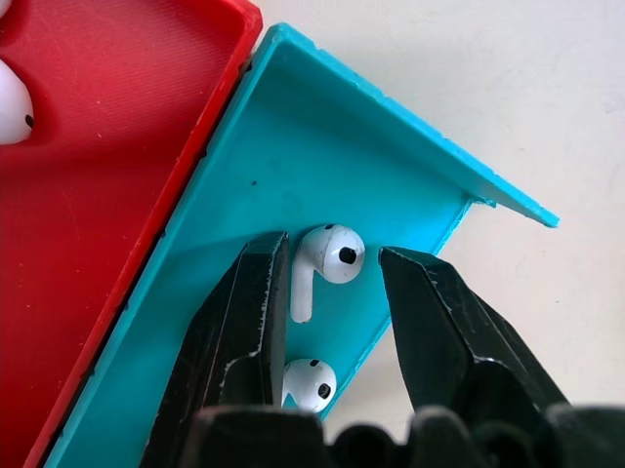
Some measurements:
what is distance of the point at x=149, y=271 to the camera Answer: 2.7 in
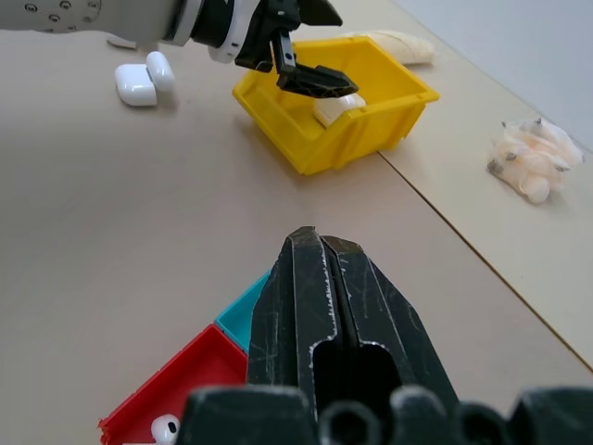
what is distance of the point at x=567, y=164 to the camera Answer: 16.1 in
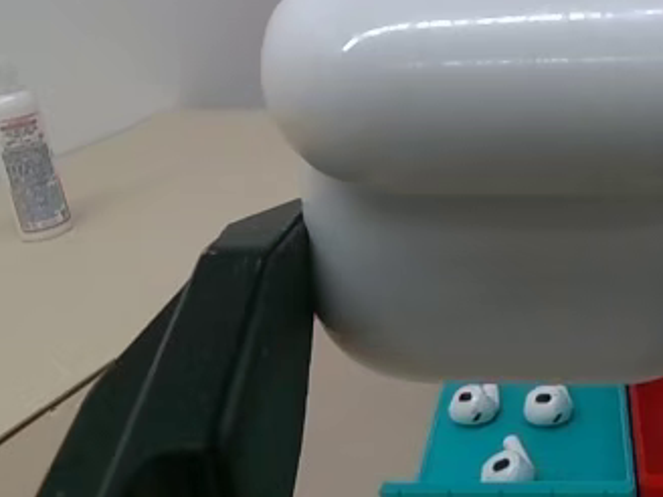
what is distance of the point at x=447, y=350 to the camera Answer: 3.7 in
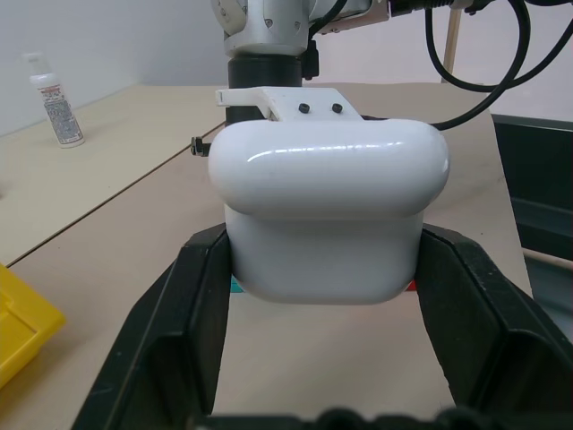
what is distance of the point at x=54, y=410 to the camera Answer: 7.0 in
